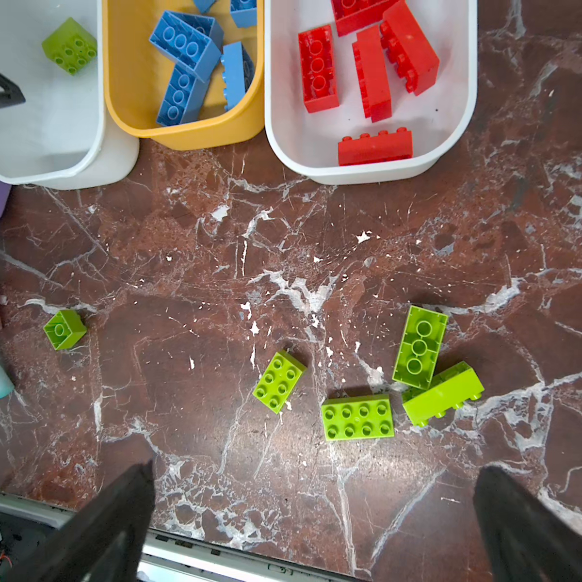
To get the blue lego at <184, 45> out of the picture by the longest sideways route, do I slide it right or left? Answer in JSON.
Answer:
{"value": "right"}
Which direction would be a mistaken instruction for sliding from the green lego at <358, 417> over to the blue lego at <184, 45> in this image, left or right? Answer in JSON.
Answer:
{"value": "right"}
Is the white tub at <436, 114>'s pixel x-coordinate greater than half the image width? Answer in JSON.
Answer:
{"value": "yes"}
